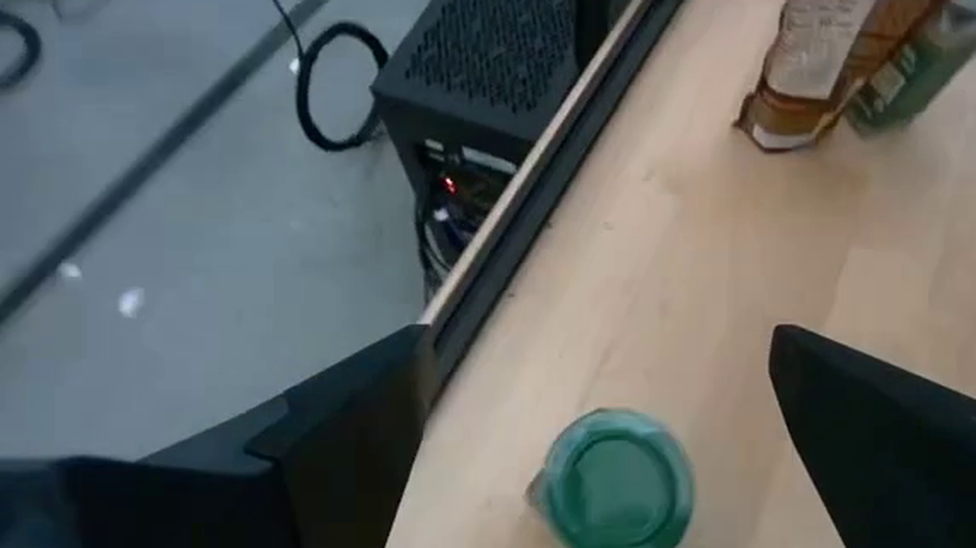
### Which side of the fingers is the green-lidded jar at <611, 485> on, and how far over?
0.3 inches to the right

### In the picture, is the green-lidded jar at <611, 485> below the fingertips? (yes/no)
yes

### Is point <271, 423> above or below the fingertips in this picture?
below

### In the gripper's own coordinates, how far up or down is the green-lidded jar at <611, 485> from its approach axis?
2.3 inches down

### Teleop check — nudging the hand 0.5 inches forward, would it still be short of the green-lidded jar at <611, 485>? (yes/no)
yes

